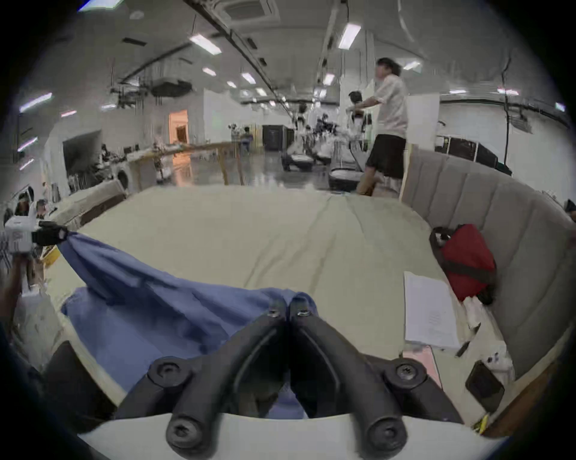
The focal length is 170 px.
Prompt: Please tell me the depth of point (421, 297) as seen from the camera.
Response: 314 millimetres

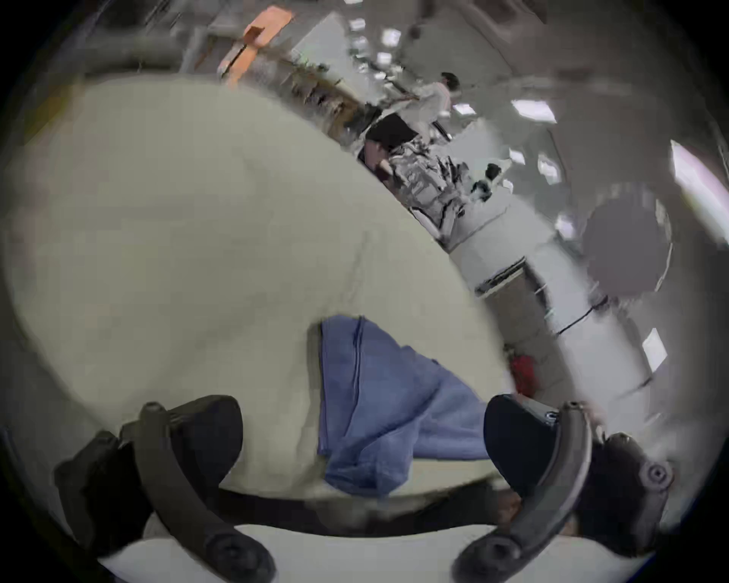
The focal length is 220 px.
Prompt: Please tell me the depth of point (472, 243) as seen from the camera.
Response: 3363 millimetres

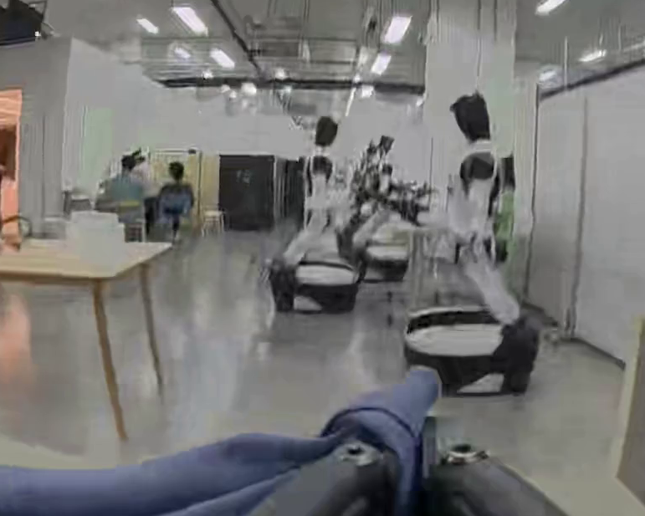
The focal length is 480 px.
Prompt: Please tell me the depth of point (235, 168) as seen from the camera.
Response: 7677 millimetres

